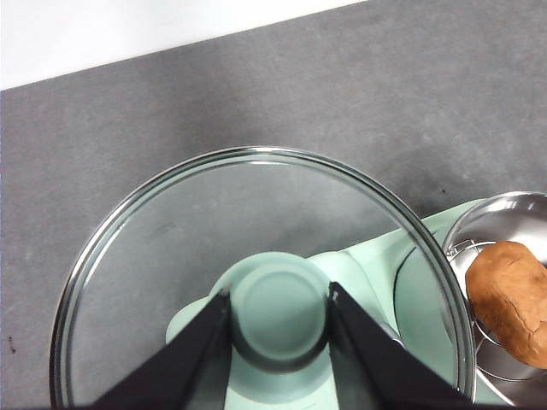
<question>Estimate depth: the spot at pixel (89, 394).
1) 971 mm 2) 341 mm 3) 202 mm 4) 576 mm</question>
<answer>2</answer>
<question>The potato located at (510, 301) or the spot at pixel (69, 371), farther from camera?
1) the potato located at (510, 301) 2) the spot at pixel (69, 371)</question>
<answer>1</answer>
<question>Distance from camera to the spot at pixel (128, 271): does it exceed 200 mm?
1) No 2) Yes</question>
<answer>2</answer>
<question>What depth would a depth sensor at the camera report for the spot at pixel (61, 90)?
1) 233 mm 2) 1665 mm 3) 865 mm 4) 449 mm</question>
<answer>4</answer>
